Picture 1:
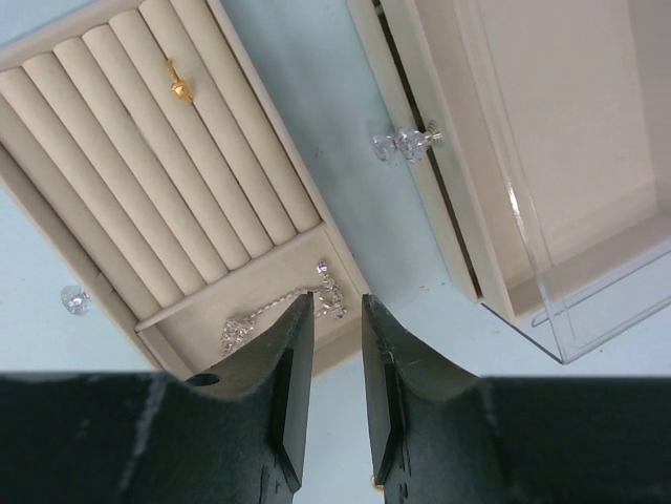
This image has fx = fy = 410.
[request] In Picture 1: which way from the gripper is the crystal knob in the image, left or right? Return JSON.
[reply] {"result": "left"}
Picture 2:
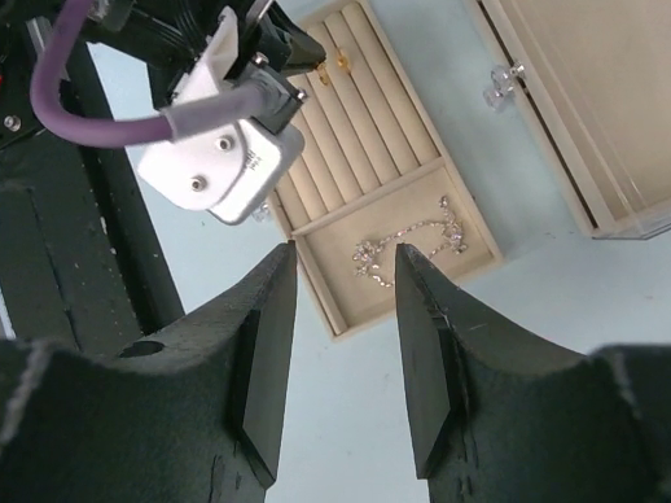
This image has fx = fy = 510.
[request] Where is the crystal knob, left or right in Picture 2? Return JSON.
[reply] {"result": "right"}
